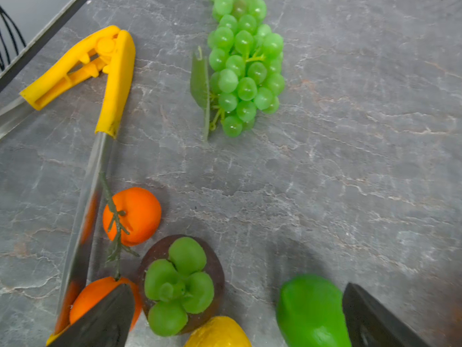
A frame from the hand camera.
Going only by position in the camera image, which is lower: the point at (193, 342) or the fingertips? the point at (193, 342)
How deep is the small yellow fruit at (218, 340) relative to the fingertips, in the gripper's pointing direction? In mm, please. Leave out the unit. 22
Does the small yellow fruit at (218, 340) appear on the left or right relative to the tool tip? left
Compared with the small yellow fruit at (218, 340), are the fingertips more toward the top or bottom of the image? top
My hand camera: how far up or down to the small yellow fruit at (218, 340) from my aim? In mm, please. down: 73
